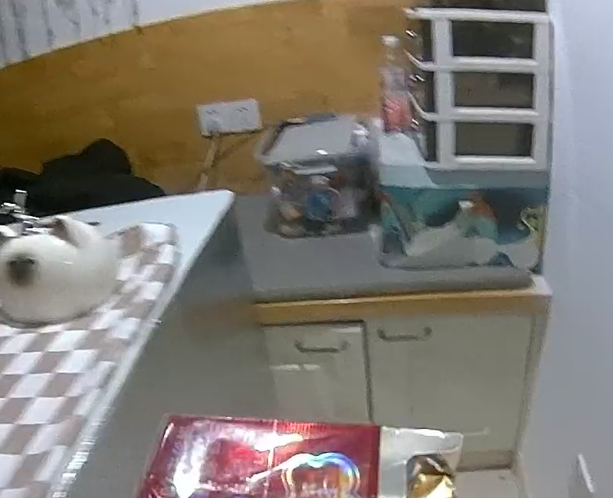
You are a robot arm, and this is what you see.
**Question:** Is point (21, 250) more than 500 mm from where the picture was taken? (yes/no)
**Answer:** Yes

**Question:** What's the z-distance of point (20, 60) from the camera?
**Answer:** 1536 mm

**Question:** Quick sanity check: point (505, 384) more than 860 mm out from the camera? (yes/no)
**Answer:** Yes

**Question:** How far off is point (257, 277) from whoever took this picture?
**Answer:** 1155 mm

